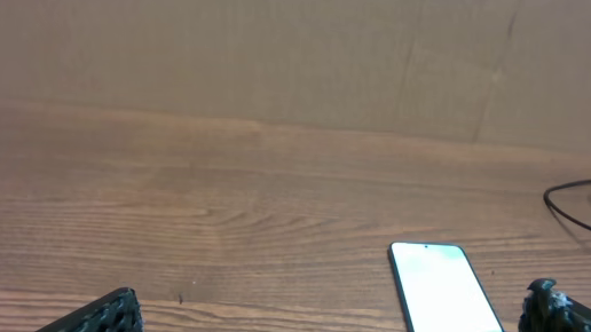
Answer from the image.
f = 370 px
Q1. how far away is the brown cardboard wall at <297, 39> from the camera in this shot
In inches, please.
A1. 22 in

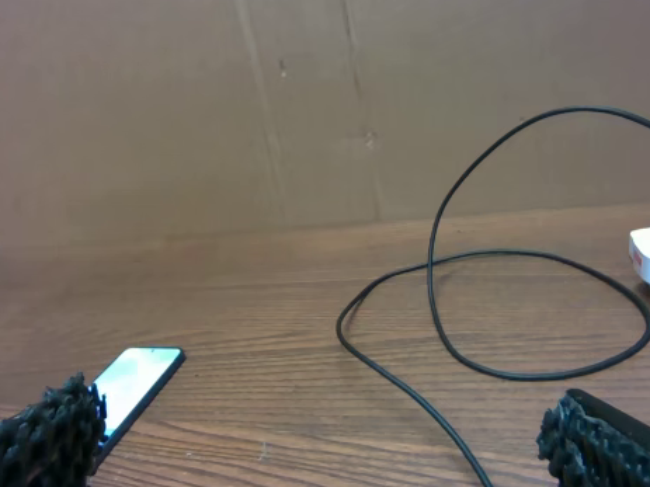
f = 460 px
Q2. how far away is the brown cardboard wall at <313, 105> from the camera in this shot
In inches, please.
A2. 24 in

